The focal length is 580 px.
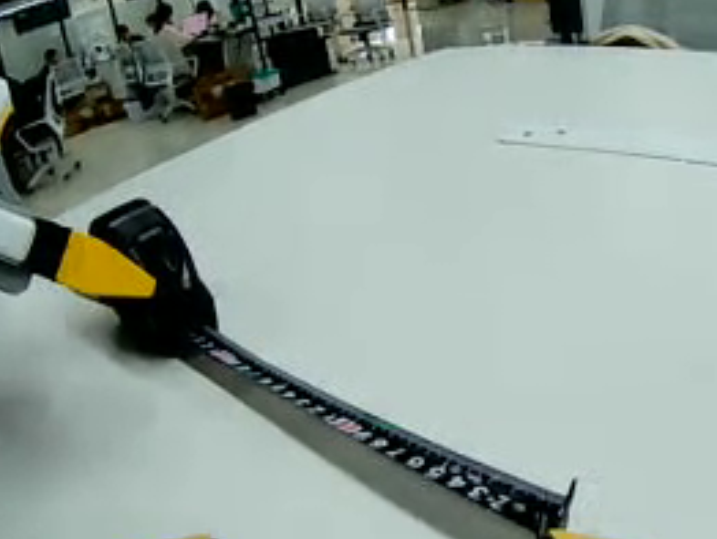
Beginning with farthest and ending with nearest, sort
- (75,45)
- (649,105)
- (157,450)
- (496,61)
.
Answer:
(75,45) > (496,61) > (649,105) > (157,450)

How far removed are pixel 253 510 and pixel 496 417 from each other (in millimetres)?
112

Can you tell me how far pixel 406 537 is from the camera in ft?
0.648

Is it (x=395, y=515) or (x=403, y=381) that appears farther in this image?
(x=403, y=381)

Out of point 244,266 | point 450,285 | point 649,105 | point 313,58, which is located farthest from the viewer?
point 313,58

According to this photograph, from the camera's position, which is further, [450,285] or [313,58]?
[313,58]

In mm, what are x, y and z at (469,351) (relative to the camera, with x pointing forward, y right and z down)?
(287, 56, 42)

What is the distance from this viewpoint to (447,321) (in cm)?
31.5

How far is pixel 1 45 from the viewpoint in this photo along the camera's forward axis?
5116 millimetres

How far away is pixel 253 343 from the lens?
333 millimetres

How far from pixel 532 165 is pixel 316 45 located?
482.2cm

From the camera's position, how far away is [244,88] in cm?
451.5

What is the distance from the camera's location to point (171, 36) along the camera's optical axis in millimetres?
5054

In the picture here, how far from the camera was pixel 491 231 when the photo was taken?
15.74 inches

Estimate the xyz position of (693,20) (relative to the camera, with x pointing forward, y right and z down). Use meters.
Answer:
(1.001, 0.708, -0.535)

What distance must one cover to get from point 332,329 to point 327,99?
0.666 meters

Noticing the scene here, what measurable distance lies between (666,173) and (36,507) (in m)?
0.500

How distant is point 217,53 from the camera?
4.898 m

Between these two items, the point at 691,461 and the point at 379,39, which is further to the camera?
the point at 379,39

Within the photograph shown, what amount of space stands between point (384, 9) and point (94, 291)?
5.457 meters

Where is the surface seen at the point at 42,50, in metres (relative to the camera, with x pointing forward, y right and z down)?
(5.319, -3.467, -2.372)

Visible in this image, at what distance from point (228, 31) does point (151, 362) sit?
5302mm

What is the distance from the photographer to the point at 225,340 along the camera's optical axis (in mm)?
325
